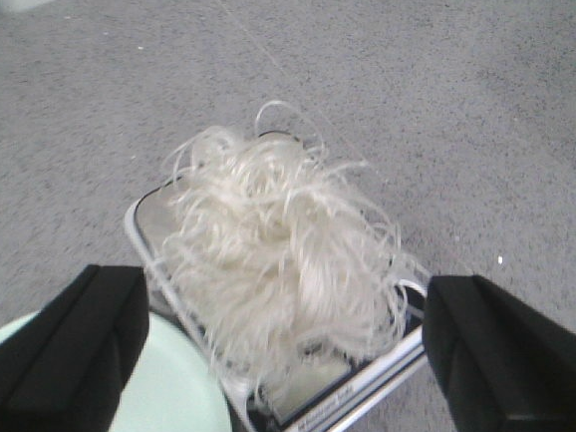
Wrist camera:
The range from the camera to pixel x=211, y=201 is 29 cm.
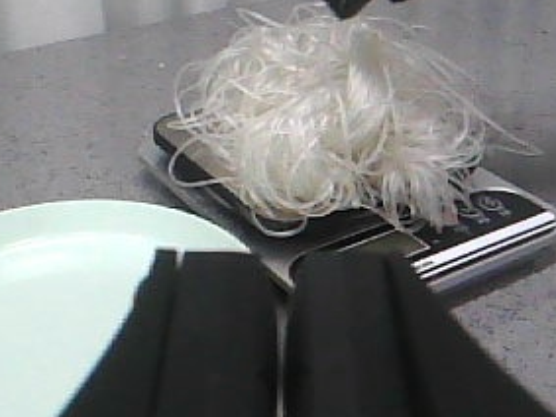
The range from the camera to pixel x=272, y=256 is 45 cm.
